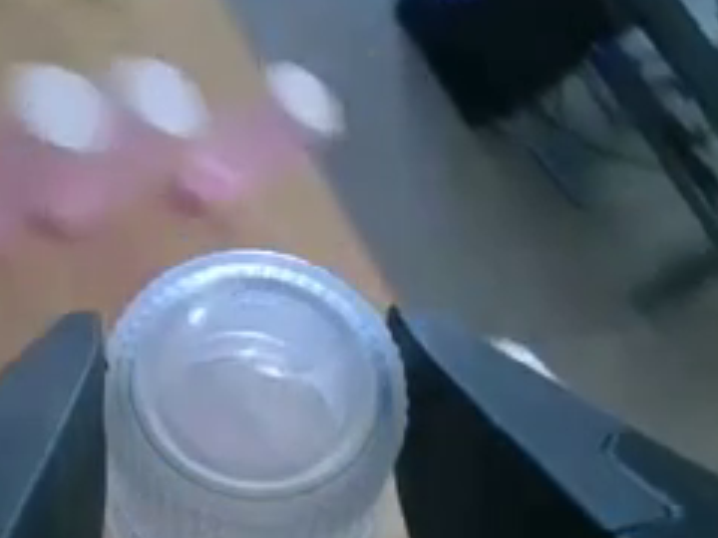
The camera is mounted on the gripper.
The straight-line distance between the point at <480, 485> and the cap at <252, 363> is three centimetres.
From the point at <381, 79> to the lavender-white bottle at <252, 428> it is two hundred sixty-three centimetres.
Comparing the cap at <252, 363> with the point at <468, 180>, the object at greater depth is the point at <468, 180>.
When the point at <513, 165> and the lavender-white bottle at <252, 428> are compared by distance to the camera, the closer is the lavender-white bottle at <252, 428>.
The image puts the point at <560, 192> at a depth of three hundred six centimetres.
Seen from the camera, the point at <674, 46> lies at a depth of two hundred sixty-five centimetres.
Between the point at <381, 79> and the point at <626, 82>, the object deeper in the scene is the point at <626, 82>.
The distance between the lens and the point at <480, 485> is eight centimetres.
